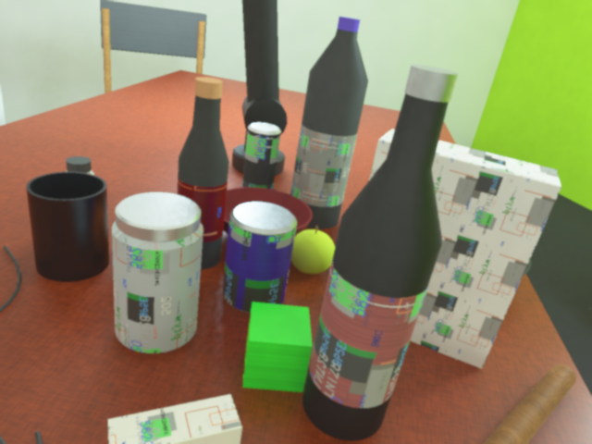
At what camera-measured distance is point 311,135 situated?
681mm

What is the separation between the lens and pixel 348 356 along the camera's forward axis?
1.163 ft

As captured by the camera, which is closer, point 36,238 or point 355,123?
point 36,238

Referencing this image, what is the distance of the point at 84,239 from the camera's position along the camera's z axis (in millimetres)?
512

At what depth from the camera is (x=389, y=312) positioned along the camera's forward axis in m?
0.331

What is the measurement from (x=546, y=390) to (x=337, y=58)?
47.3 cm

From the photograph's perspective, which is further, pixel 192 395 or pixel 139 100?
pixel 139 100

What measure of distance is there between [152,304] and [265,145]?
0.373 metres

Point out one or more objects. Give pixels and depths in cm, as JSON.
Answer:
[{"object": "bottle", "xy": [206, 167], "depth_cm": 52.6}, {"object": "mug", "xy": [68, 225], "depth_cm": 49.5}]

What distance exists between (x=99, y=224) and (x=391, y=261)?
357mm

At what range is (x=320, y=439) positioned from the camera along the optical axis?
0.389 m

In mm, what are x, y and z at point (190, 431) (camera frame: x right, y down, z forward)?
(-69, 136, 300)

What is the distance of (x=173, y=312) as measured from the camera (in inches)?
16.79

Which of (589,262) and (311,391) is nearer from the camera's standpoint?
(311,391)

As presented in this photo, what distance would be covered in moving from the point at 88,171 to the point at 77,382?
0.299m

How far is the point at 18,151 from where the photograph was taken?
2.754 feet

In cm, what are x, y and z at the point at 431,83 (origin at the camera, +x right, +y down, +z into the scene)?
(8.3, -8.5, 28.3)

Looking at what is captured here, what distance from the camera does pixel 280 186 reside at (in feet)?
2.879
